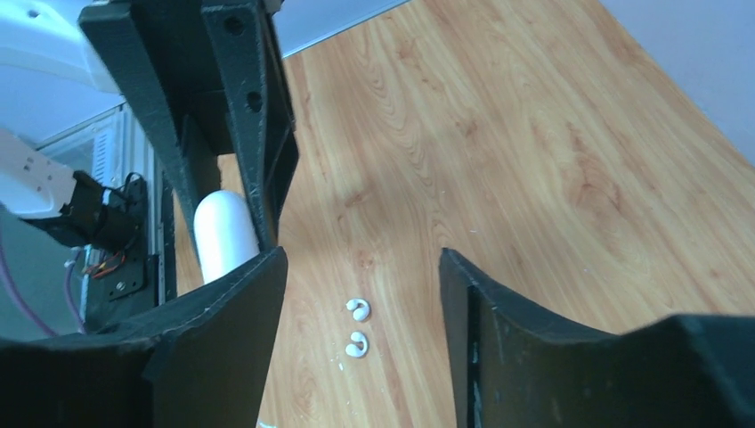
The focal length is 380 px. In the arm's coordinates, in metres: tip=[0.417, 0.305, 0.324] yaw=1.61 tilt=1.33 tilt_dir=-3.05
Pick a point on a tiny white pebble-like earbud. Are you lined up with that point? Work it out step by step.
Tiny white pebble-like earbud: at (357, 348)
Going straight down, the gripper lands at: (433, 346)
Error right in the picture ≈ -0.087 m
Error up in the picture ≈ 0.001 m
Picture right, in the arm's axes = (cos(yaw), sin(yaw)) = (cos(1.61), sin(1.61)) = (-0.039, 0.999)
Picture up, in the arm's axes = (-sin(yaw), cos(yaw)) = (-0.999, -0.039)
Move = error right × picture right + error up × picture up = -0.087 × (-0.039, 0.999) + 0.001 × (-0.999, -0.039) = (0.002, -0.087) m
New position = tip + move = (0.417, 0.305) + (0.002, -0.087) = (0.419, 0.218) m
Distance to move = √(0.002² + (-0.087)²) = 0.087 m
Lined up (within 0.02 m)? 0.087 ≥ 0.02, so no
